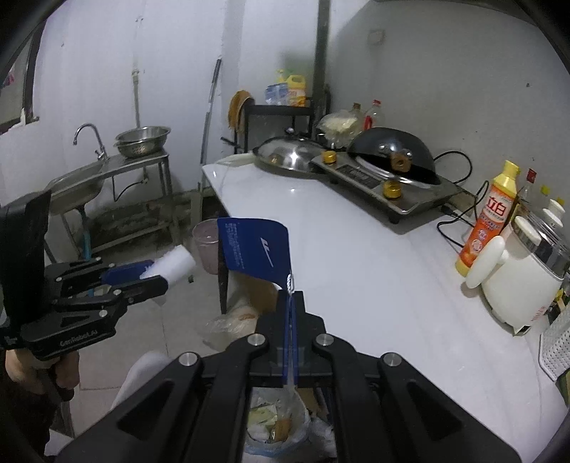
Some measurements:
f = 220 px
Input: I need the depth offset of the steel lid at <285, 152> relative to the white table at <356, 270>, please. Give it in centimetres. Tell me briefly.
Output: The gap is 34.3cm.
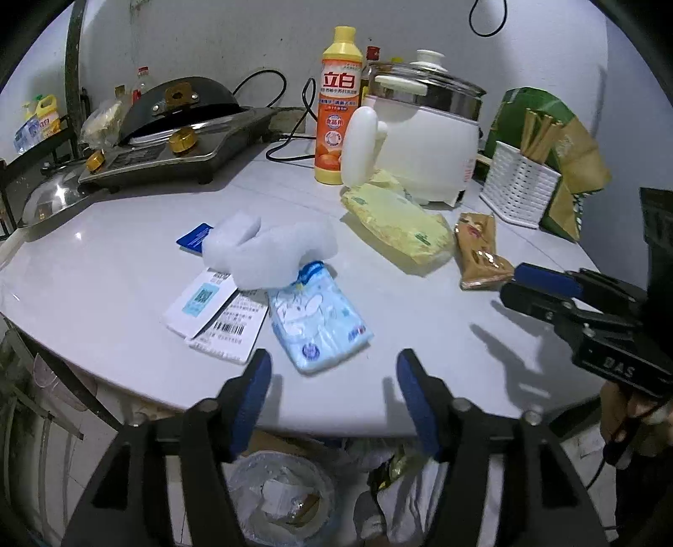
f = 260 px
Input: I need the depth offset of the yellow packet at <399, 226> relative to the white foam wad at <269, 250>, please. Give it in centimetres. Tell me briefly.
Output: The gap is 5.8cm.
